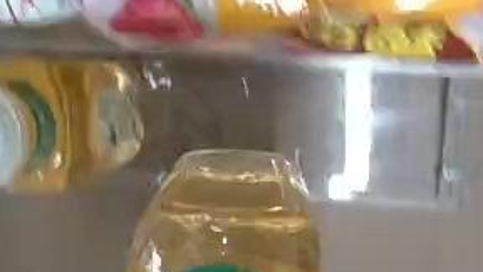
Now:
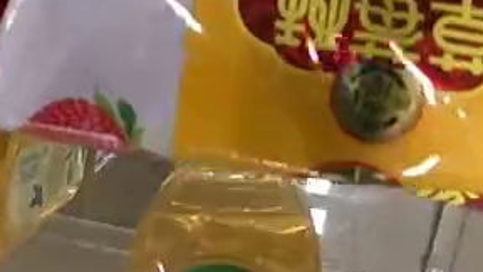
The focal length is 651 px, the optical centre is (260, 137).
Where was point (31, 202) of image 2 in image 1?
[108, 137]
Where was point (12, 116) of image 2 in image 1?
[109, 6]
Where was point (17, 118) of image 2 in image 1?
[112, 7]
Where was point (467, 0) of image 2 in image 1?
out of view
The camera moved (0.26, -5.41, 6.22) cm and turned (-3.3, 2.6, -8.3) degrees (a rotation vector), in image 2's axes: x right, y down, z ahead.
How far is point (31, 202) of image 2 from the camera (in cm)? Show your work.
Match in image 1: (108, 137)
Lens distortion: small
Without the rotation = (108, 137) rotated by (3.3, -2.6, 8.3) degrees = (80, 75)
Disparity in y = 75 - 202 = -127 px
Pixels from centre = 75 - 137 = -62 px
Depth = (focal length × move down - pixels from centre × move ahead) / disparity = (651 × (-5.41) - (-62) × 6.22) / (-127) = (-3521.91 - (-385.64)) / (-127) = -3136.27 / (-127) = 24.7 cm
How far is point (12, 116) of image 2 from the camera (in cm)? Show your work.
Match in image 1: (109, 6)
Lens distortion: small
Without the rotation = (109, 6) rotated by (3.3, -2.6, 8.3) degrees = (99, -58)
Disparity in y = -58 - 116 = -174 px
Pixels from centre = -58 - 137 = -195 px
Depth = (focal length × move down - pixels from centre × move ahead) / disparity = (651 × (-5.41) - (-195) × 6.22) / (-174) = (-3521.91 - (-1212.9)) / (-174) = -2309.01 / (-174) = 13.3 cm
